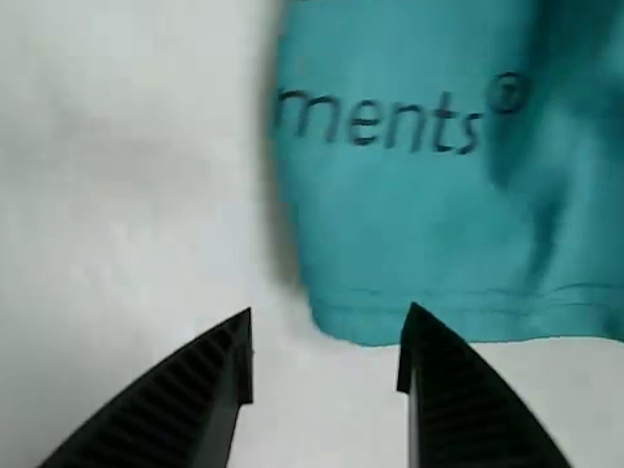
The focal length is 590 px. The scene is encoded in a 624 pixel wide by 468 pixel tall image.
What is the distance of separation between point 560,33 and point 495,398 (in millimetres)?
129

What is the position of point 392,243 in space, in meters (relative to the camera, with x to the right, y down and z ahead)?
(0.028, 0.003, 0.205)

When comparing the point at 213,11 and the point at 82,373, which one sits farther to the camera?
the point at 82,373

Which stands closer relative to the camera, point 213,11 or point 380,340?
point 213,11

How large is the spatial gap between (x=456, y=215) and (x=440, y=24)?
6.3cm

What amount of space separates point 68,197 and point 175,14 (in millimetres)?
68

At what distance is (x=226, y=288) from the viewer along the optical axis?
0.208 meters

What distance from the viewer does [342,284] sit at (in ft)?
0.682

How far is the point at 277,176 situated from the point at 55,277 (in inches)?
3.35

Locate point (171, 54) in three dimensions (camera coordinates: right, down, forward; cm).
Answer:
(-4.3, -5.5, 18.0)

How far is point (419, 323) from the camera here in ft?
0.408

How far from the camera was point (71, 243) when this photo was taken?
199 millimetres

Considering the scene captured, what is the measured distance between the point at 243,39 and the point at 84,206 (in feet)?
0.247

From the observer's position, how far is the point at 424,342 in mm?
117

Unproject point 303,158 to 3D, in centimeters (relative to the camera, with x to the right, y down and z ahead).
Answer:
(-0.3, -2.4, 19.0)

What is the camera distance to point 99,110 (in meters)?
0.184

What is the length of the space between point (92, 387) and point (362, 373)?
10.3 centimetres

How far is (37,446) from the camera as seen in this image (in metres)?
0.231

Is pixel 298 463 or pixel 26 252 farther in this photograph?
pixel 298 463

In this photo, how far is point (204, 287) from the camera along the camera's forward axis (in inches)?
8.18

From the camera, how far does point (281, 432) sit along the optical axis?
23.4cm
